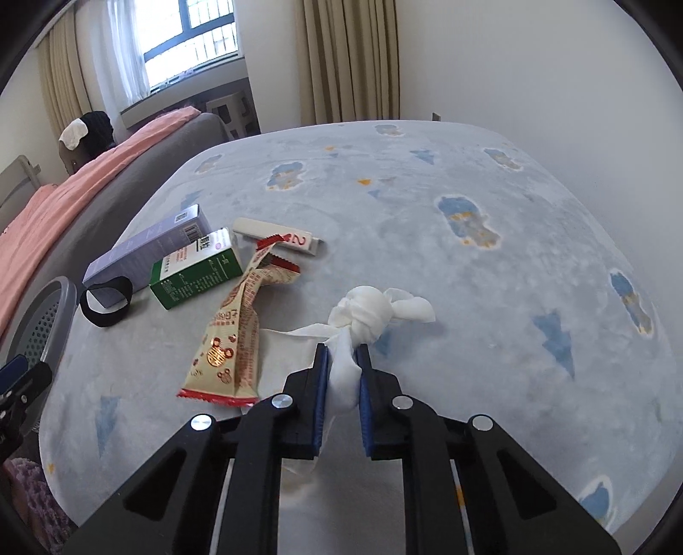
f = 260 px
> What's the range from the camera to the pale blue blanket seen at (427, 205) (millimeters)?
The pale blue blanket seen at (427, 205) sits about 249 mm away.
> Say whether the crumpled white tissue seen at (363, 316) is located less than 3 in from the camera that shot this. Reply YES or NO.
NO.
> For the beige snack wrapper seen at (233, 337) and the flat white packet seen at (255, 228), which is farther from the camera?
The flat white packet is further away.
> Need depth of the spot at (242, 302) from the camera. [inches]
Approximately 5.5 in.
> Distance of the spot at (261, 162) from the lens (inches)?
It's 14.4 in away.
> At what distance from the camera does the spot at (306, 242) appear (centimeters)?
Around 20.0 cm.
